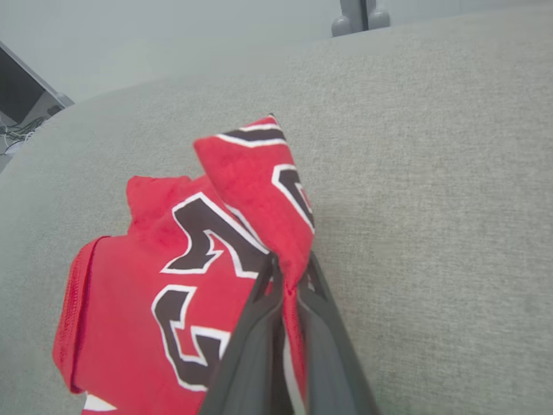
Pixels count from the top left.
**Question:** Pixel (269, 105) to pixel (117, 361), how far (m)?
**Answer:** 0.235

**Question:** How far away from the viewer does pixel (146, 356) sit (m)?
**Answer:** 0.148

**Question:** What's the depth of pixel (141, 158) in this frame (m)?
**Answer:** 0.306

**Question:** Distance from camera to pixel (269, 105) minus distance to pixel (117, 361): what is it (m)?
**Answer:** 0.116

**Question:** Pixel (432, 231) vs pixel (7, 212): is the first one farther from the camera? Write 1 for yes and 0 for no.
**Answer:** 0

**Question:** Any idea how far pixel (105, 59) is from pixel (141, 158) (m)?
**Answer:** 0.729

